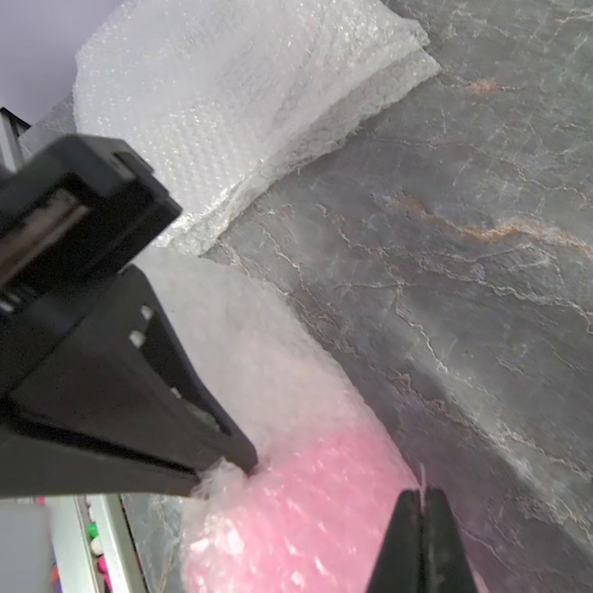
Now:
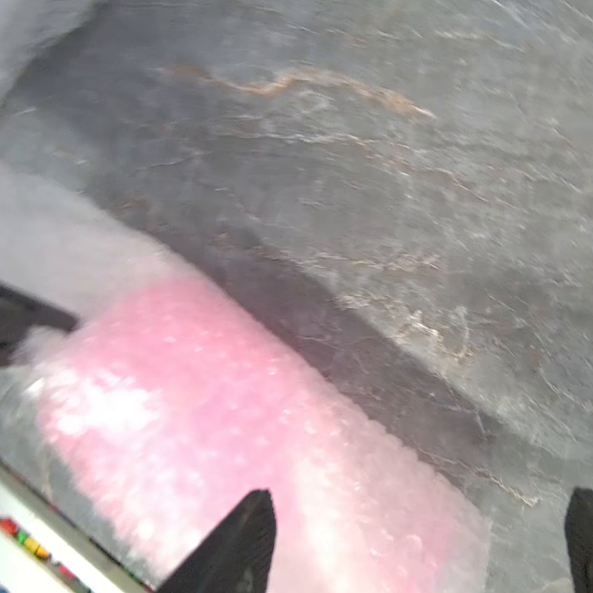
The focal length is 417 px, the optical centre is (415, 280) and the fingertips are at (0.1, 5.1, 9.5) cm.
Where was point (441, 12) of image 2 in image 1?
out of view
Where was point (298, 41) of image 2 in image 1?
[527, 193]
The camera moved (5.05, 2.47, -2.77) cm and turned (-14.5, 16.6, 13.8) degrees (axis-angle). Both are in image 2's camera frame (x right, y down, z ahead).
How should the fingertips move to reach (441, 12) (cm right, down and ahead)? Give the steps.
Match in image 1: out of view, so can't triangulate
Depth ~ 26.3 cm
Right of the camera ~ 1.6 cm
Down from the camera ~ -15.8 cm
From the fingertips = (right, down, depth) - fingertips = (1.6, -15.8, 26.3) - (0.1, 5.1, 9.5) = (1.5, -20.9, 16.8) cm
Between the fingers? no
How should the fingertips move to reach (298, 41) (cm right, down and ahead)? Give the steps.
Match in image 1: (527, 193)
Lens distortion: small
Without the rotation = (527, 193) rotated by (14.5, -16.6, -13.8) degrees = (370, 67)
Parallax in x = 370 - 298 = 72 px
Pixels from centre = 370 - 415 = -45 px
Depth = (focal length * move right - pixels from centre * move ahead) / parallax = (417 * 5.05 - (-45) * (-2.77)) / 72 = (2105.85 - 124.65) / 72 = 1981.2 / 72 = 27.5 cm
Right of the camera ~ -7.8 cm
Down from the camera ~ -14.7 cm
From the fingertips = (right, down, depth) - fingertips = (-7.8, -14.7, 27.5) - (0.1, 5.1, 9.5) = (-7.9, -19.8, 18.0) cm
Between the fingers? no
